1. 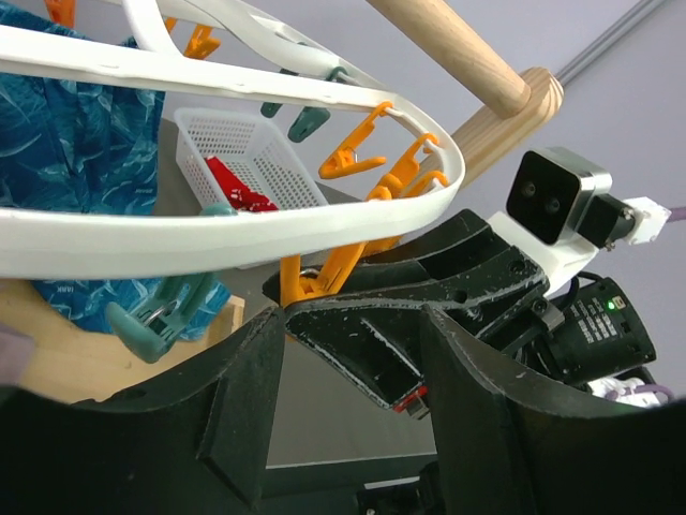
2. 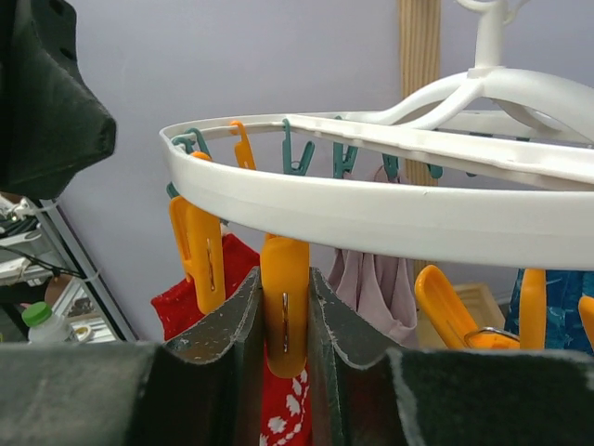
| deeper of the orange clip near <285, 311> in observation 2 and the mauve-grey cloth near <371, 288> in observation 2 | The mauve-grey cloth |
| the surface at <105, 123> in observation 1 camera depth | 448mm |
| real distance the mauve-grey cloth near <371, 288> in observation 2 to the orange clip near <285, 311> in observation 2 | 377mm |
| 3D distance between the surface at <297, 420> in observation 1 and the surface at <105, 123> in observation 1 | 515mm |
